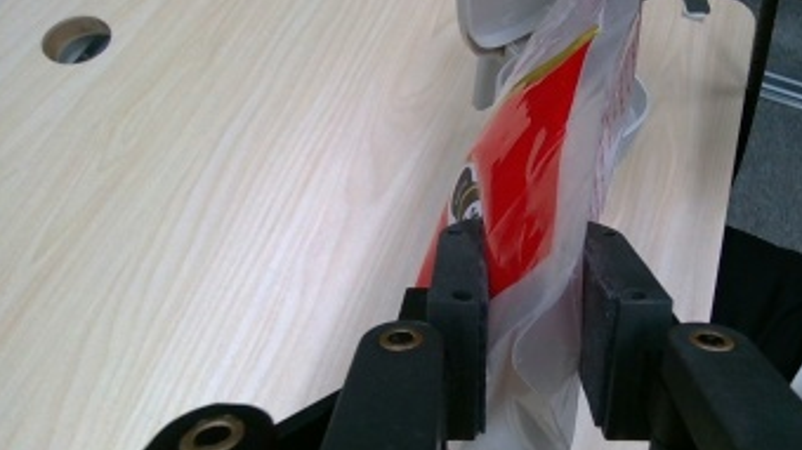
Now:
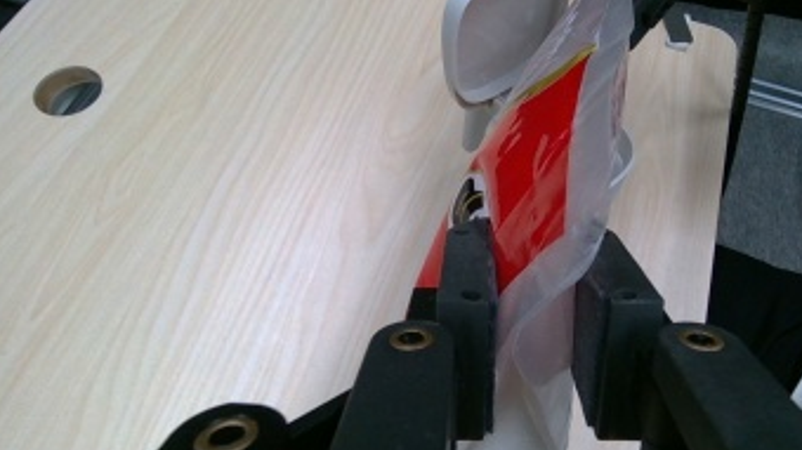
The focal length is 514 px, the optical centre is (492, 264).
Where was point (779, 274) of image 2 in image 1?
[789, 253]
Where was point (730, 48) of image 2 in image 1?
[747, 21]
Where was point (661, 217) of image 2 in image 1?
[672, 185]
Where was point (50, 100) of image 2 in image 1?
[59, 49]
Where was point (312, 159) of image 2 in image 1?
[320, 114]
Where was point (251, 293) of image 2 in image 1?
[254, 243]
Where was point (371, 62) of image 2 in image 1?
[383, 22]
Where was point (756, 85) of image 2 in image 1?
[768, 78]
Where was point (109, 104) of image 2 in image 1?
[118, 53]
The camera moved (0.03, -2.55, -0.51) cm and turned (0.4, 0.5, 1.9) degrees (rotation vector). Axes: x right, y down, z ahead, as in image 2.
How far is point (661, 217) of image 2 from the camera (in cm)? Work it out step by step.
Match in image 1: (672, 185)
Lens distortion: small
Without the rotation = (672, 185) rotated by (-0.4, -0.5, -1.9) degrees = (664, 183)
Shift in y = 183 - 217 = -34 px
Pixels from centre = 183 - 264 = -81 px
Depth = (focal length * move down - pixels from centre * move ahead) / shift = (514 * (-2.55) - (-81) * (-0.51)) / (-34) = (-1310.7 - 41.31) / (-34) = -1352.01 / (-34) = 39.8 cm
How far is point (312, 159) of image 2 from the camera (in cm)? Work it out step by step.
Match in image 1: (320, 114)
Lens distortion: small
Without the rotation = (320, 114) rotated by (-0.4, -0.5, -1.9) degrees = (311, 123)
Shift in y = 123 - 159 = -36 px
Pixels from centre = 123 - 264 = -141 px
Depth = (focal length * move down - pixels from centre * move ahead) / shift = (514 * (-2.55) - (-141) * (-0.51)) / (-36) = (-1310.7 - 71.91) / (-36) = -1382.61 / (-36) = 38.4 cm
